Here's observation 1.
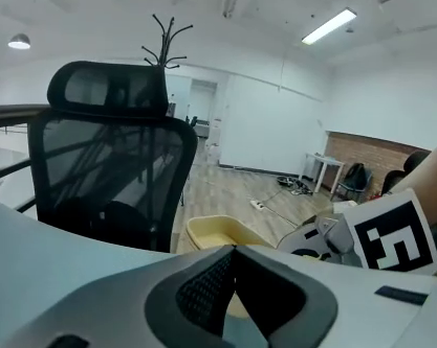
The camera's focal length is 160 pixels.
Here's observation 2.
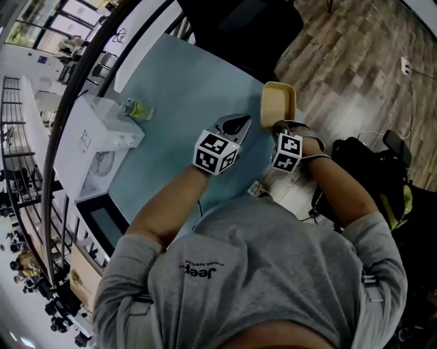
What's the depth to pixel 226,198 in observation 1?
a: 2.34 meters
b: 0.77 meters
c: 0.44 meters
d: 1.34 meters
a
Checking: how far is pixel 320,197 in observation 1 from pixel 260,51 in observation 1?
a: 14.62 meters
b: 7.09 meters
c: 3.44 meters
c
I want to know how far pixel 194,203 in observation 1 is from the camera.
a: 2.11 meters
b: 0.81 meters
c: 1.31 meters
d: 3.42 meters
a
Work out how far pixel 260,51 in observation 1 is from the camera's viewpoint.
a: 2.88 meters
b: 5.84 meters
a
